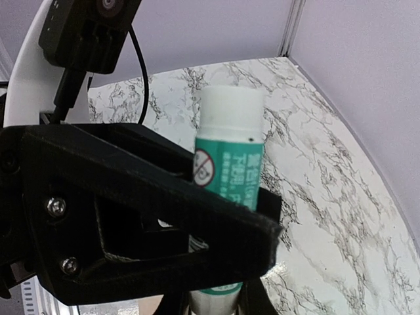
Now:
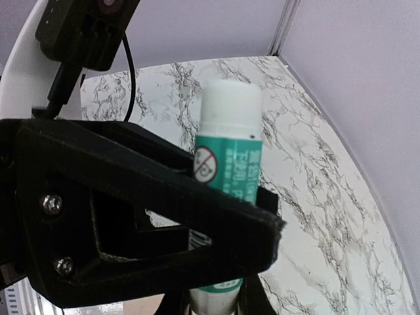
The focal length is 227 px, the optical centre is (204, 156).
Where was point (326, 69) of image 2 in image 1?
[335, 66]
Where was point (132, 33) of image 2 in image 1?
[143, 39]
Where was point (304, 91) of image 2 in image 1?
[315, 90]
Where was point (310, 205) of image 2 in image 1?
[325, 201]
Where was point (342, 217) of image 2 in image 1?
[358, 212]
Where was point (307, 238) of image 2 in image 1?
[323, 234]
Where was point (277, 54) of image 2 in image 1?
[287, 55]
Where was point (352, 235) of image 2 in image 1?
[368, 231]
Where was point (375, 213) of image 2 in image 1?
[391, 208]
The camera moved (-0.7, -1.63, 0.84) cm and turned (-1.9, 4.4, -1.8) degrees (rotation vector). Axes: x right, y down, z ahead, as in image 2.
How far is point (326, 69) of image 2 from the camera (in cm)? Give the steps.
Same point in image 1: (335, 66)
Lens distortion: too large to triangulate
Depth by eye ≈ 56.1 cm
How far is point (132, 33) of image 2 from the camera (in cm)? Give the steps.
Same point in image 1: (143, 39)
Lens distortion: too large to triangulate
Depth by eye ≈ 54.0 cm
